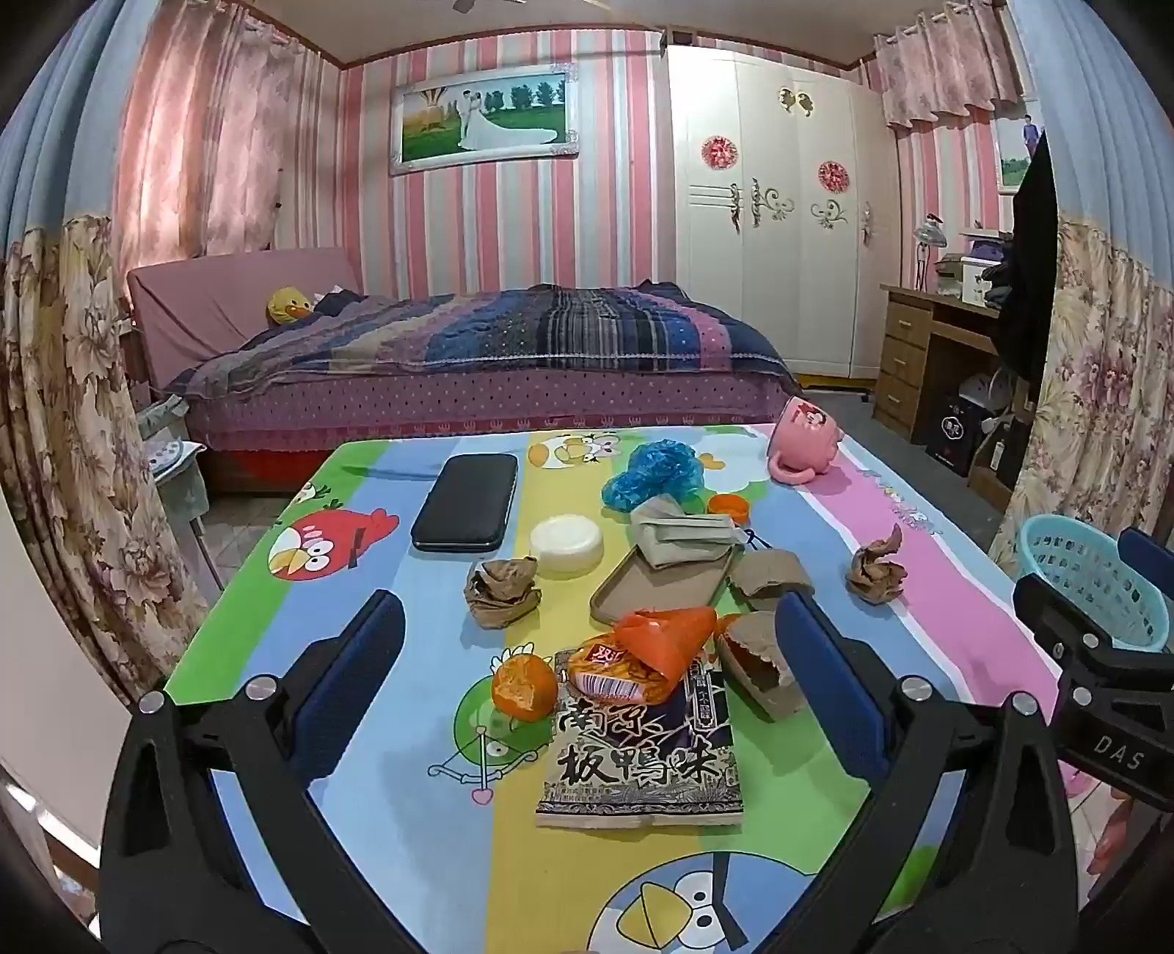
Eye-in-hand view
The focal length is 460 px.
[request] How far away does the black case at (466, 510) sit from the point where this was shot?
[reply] about 39.8 cm
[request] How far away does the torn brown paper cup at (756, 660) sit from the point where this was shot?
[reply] about 22.6 cm
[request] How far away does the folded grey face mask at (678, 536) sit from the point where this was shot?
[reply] about 34.4 cm
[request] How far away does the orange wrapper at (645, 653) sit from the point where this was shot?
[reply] about 21.5 cm
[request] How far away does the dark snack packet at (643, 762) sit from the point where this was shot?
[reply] about 18.5 cm
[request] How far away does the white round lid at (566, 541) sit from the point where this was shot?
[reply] about 35.1 cm
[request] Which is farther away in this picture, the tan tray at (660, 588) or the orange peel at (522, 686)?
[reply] the tan tray
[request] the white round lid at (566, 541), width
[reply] about 5.9 cm
